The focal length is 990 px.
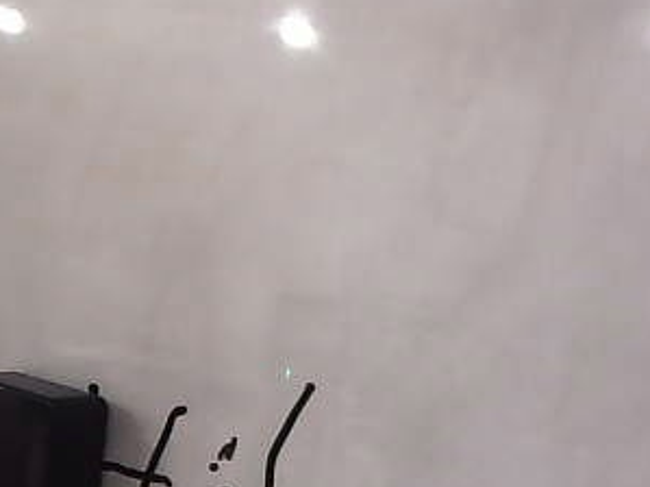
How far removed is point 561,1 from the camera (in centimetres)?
29.7

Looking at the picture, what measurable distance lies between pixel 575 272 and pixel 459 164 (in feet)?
0.149

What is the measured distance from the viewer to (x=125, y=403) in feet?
1.094

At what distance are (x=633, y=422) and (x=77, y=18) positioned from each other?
0.747 feet

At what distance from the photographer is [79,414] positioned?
12.28 inches

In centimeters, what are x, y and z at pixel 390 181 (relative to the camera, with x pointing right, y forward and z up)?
(2.0, 30.7, 1.9)

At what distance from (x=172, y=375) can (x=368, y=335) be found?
69 mm

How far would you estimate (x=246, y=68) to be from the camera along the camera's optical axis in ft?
1.076

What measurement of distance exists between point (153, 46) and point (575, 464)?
0.191 m

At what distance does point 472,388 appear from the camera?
0.294 meters

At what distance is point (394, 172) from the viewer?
1.009 feet

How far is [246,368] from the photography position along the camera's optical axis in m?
0.318

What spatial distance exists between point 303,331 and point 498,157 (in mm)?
79

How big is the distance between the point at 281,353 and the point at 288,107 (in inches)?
3.12

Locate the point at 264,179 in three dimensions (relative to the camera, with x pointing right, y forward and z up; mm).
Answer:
(-20, 322, 21)

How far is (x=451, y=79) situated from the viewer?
305 millimetres

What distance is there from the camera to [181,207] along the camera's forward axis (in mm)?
331

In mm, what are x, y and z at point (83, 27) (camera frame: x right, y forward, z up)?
(-87, 351, 78)
